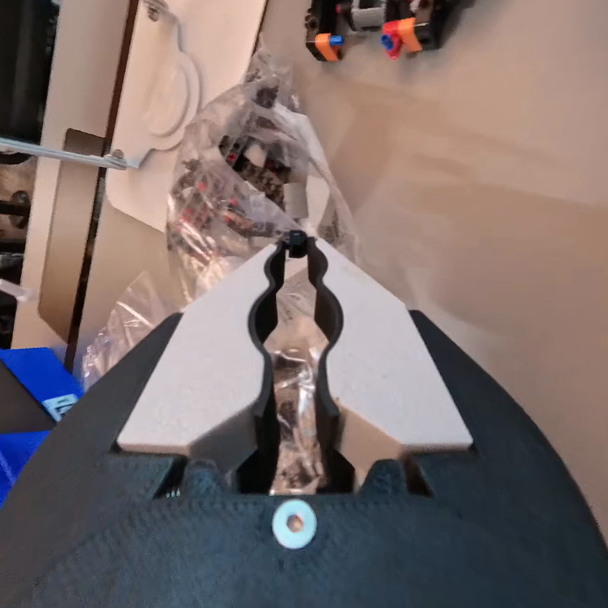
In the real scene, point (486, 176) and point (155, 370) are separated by 190 millimetres, point to point.
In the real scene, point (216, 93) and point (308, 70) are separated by 87 millimetres, point to point.
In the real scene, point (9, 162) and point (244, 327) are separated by 1409 millimetres, point to point.
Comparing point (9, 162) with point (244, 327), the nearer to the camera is point (244, 327).
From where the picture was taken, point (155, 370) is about 78 millimetres away.
